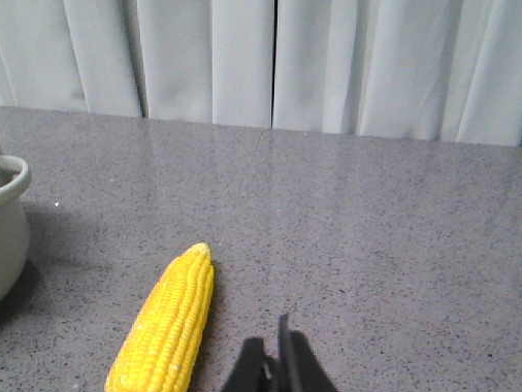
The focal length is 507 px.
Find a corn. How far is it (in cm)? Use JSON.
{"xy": [166, 335], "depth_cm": 34.2}
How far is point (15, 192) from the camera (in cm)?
34.9
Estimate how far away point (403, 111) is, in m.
0.722
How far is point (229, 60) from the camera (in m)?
0.717
